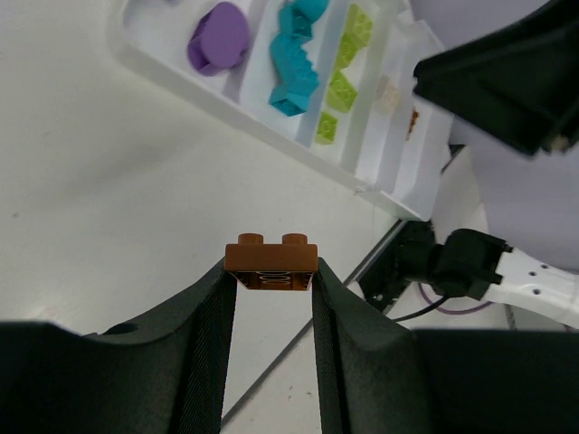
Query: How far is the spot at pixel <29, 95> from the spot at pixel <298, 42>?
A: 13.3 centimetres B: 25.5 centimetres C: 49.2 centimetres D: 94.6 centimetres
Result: B
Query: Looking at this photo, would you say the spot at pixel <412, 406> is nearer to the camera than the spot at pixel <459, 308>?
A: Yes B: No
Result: A
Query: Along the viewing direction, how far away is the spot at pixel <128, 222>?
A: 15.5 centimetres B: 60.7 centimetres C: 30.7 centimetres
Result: C
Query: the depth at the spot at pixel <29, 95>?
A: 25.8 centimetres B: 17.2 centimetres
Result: A
